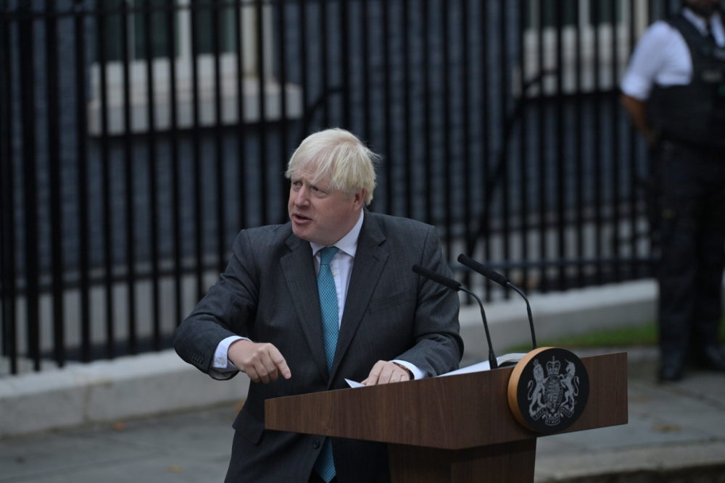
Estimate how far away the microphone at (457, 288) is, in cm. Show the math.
Edge pixels: (416, 264), (497, 367)
True span across the line of sight ~ 29.1 cm
Apparent span = sqrt((497 - 416)**2 + (367 - 264)**2) = 131 px
Focal length ~ 4020 px
Depth = focal length * true span / apparent span = 4020 * 29.1 / 131 = 893.0 cm
